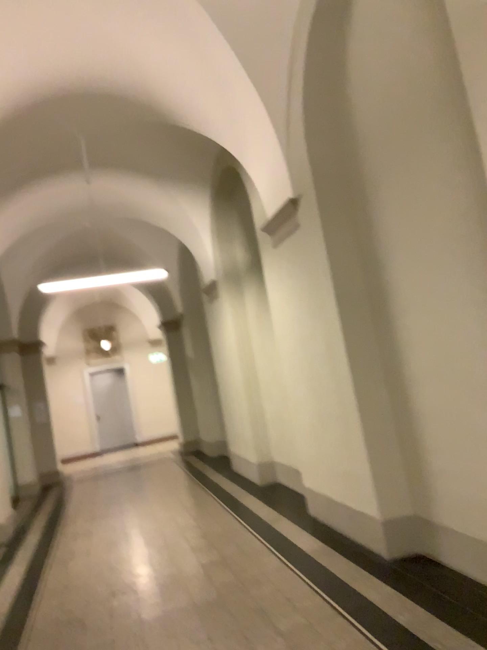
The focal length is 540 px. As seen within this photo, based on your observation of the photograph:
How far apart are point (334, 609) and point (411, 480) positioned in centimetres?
117

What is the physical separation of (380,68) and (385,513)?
3.26 metres

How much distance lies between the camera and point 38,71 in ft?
15.6

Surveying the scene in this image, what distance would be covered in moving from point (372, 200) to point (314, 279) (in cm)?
93

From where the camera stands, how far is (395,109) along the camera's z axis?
3689mm

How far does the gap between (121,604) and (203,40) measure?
4.65 metres

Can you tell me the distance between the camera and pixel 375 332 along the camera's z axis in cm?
434

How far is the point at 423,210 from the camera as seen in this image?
3570 mm

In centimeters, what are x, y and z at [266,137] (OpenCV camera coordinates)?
(22, -164, 494)

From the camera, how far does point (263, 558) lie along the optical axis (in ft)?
15.8

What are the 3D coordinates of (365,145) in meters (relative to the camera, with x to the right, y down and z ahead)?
(0.95, -1.33, 4.19)

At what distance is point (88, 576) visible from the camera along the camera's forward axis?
16.3 ft

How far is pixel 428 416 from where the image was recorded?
3879 mm

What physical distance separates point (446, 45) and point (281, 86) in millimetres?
1706

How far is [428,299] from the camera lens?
3662 millimetres

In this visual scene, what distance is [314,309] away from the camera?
4.98 meters

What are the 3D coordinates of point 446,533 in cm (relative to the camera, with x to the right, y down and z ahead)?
(145, 153, 387)

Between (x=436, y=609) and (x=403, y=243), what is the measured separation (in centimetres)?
238
